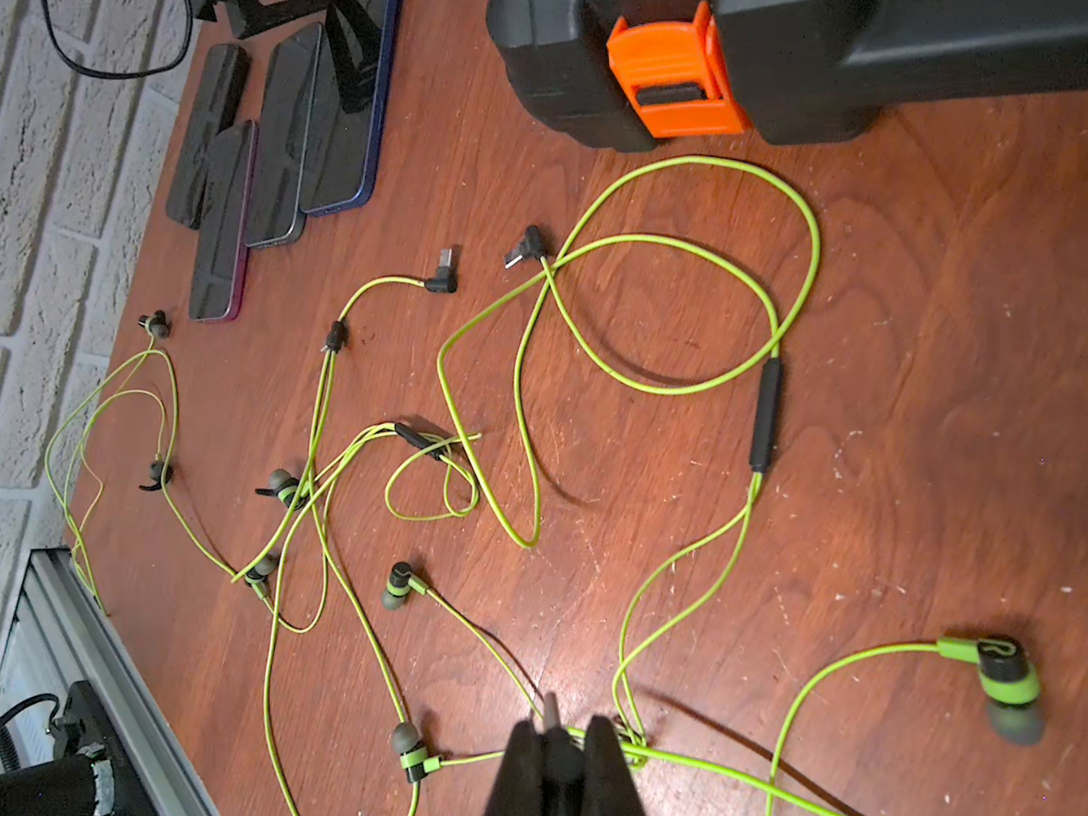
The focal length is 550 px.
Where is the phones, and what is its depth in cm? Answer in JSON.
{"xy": [286, 131], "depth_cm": 38.0}
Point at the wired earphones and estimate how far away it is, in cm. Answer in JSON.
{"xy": [766, 415], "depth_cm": 18.3}
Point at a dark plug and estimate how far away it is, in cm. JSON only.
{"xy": [560, 772], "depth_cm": 7.9}
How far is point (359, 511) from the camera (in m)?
0.300
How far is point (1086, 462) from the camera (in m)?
0.143
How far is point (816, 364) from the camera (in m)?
0.182
